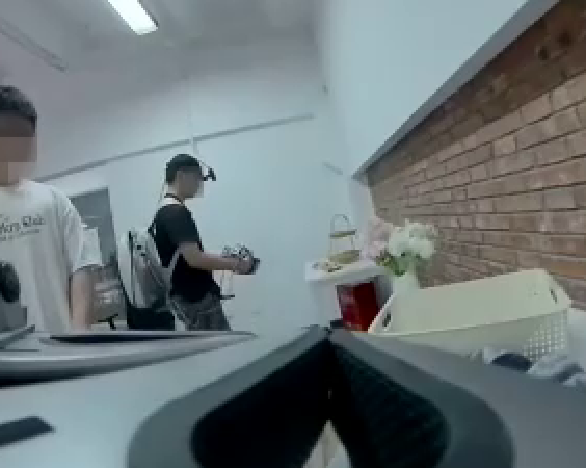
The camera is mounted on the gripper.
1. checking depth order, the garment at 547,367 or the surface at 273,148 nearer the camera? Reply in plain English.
Looking at the garment at 547,367 and the surface at 273,148, what sits nearer the lens is the garment at 547,367.
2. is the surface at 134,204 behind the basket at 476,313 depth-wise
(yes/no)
Yes
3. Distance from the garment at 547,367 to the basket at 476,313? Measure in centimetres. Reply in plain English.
The basket at 476,313 and the garment at 547,367 are 34.0 cm apart.
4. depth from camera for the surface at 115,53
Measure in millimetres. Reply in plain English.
In camera coordinates, the surface at 115,53 has a depth of 2944 mm.
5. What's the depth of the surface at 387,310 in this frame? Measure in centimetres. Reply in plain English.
Looking through the camera, the surface at 387,310 is about 67.5 cm away.
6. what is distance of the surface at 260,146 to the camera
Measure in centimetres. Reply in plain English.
The z-distance from the camera to the surface at 260,146 is 297.1 cm.
